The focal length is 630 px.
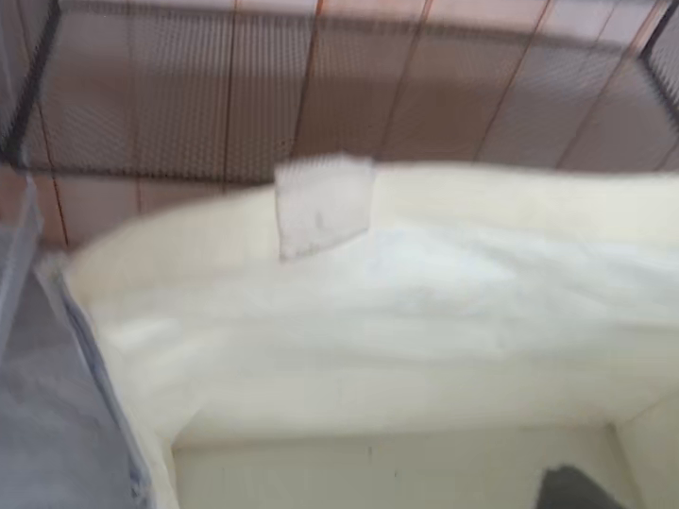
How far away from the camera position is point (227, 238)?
0.236 meters

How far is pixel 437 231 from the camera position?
0.249m

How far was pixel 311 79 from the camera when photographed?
0.385 m

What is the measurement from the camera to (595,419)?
0.500 m

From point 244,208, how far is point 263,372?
15.0cm

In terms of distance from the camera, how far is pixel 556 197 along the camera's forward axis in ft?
0.810

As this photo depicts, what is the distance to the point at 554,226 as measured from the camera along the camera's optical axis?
25.3 centimetres

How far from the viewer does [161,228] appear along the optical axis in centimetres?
23.2

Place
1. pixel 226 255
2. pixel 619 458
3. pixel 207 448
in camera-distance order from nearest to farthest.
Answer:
pixel 226 255 < pixel 207 448 < pixel 619 458

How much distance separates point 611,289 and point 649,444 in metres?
0.237

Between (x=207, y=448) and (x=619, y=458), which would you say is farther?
(x=619, y=458)

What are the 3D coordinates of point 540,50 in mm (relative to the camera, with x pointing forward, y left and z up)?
(401, -119, 118)

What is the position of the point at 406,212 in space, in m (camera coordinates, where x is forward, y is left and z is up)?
(0.242, -0.023, 0.016)

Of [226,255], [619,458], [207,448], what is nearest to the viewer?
[226,255]

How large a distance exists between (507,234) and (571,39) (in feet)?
0.673

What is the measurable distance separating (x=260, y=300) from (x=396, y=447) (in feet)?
0.816

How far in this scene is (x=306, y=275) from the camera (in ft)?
0.837

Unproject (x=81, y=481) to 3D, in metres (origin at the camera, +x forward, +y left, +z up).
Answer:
(0.429, 0.175, -0.141)

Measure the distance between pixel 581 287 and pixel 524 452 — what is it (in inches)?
9.89

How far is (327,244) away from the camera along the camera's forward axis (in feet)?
0.795

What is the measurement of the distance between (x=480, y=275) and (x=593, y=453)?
294 millimetres

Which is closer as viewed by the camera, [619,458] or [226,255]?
[226,255]
